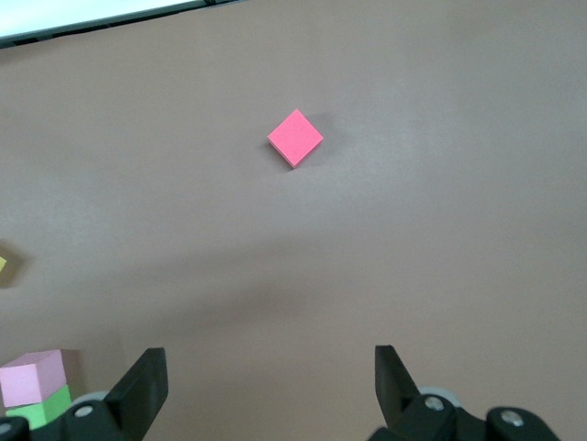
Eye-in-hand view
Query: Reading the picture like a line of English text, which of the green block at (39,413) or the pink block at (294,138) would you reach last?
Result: The pink block.
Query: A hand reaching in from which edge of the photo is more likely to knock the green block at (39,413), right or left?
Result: Left.
